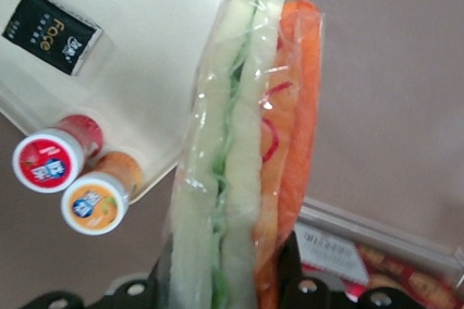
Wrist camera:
[request] Give me the width of the black packet, please. Give it in cm. Digits only.
[reply] 5.0
[request] how long the black packet is (cm)? Digits only.
[reply] 7.4
